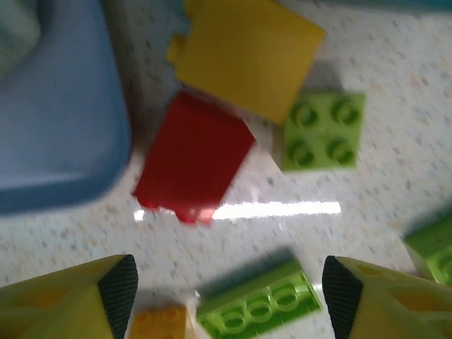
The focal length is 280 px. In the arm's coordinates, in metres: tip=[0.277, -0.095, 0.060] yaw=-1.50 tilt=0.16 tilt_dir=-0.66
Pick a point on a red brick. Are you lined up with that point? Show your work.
Red brick: pixel (193, 159)
Spot straight below the gripper: (219, 205)
Offset right in the image ~ -0.011 m
Offset up in the image ~ 0.036 m
Image right, in the arm's axes = (cos(yaw), sin(yaw)) = (cos(-1.50), sin(-1.50)) = (0.071, -0.997)
Image up, in the arm's axes = (-sin(yaw), cos(yaw)) = (0.997, 0.071)
Move = offset right * image right + offset up * image up = -0.011 * (0.071, -0.997) + 0.036 * (0.997, 0.071) = (0.035, 0.014) m
Target = tip + move = (0.277, -0.095) + (0.035, 0.014) = (0.312, -0.081) m
Distance to move = sqrt(0.035**2 + 0.014**2) = 0.038 m
Lined up (within 0.02 m)? 0.038 >= 0.02, so no
